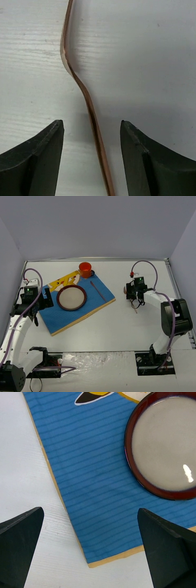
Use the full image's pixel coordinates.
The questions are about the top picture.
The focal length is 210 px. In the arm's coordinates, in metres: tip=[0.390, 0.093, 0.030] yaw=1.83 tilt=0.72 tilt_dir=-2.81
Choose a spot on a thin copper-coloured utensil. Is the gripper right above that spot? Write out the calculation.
Thin copper-coloured utensil: pixel (88, 100)
Where the gripper would land: (93, 116)
Gap right in the image: about -0.004 m
Gap up in the image: about 0.013 m
Image right, in the arm's axes = (cos(yaw), sin(yaw)) = (cos(1.83), sin(1.83)) = (-0.256, 0.967)
Image up, in the arm's axes = (-sin(yaw), cos(yaw)) = (-0.967, -0.256)
Move = gap right * image right + gap up * image up = -0.004 * (-0.256, 0.967) + 0.013 * (-0.967, -0.256) = (-0.012, -0.007) m
Target = tip + move = (0.390, 0.093) + (-0.012, -0.007) = (0.378, 0.086) m
Length of the move = sqrt((-0.012)^2 + (-0.007)^2) = 0.014 m
Lined up (within 0.02 m)? 0.014 < 0.02, so yes
